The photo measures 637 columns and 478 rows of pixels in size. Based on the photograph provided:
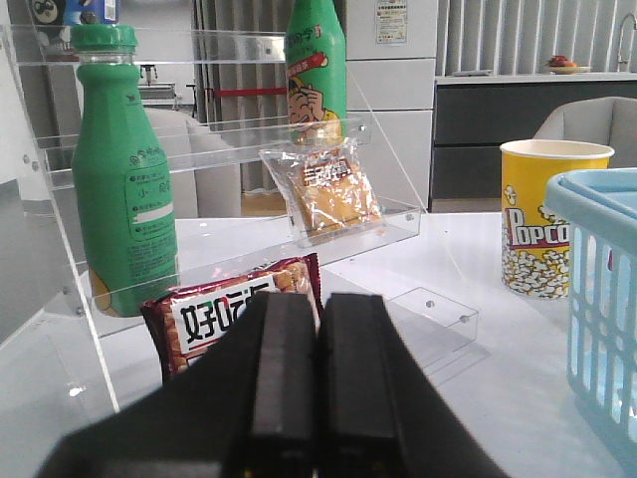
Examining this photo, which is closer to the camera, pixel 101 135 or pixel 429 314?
pixel 101 135

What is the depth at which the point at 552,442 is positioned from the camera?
372 millimetres

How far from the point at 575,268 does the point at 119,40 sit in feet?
1.219

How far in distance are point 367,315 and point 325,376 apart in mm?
24

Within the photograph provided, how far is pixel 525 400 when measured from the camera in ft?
1.375

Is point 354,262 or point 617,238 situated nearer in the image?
point 617,238

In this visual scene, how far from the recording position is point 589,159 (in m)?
0.526

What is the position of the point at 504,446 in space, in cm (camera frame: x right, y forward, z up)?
(13.9, 37.0, -17.2)

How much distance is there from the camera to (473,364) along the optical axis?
1.545 ft

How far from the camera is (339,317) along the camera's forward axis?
102mm

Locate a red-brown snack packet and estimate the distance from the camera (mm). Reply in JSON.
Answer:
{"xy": [214, 313], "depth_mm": 345}

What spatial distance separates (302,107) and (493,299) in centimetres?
32.7

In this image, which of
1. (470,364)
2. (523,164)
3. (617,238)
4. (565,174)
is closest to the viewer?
(617,238)

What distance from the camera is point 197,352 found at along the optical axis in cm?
33.6

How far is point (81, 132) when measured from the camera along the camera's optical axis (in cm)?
34.4

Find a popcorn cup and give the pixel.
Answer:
(546, 214)

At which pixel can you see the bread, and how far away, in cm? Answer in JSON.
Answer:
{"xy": [323, 190], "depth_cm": 48.9}

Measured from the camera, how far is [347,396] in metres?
0.076

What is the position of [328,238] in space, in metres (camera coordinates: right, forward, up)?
(0.009, 0.470, -0.021)

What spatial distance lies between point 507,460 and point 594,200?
19.6 centimetres
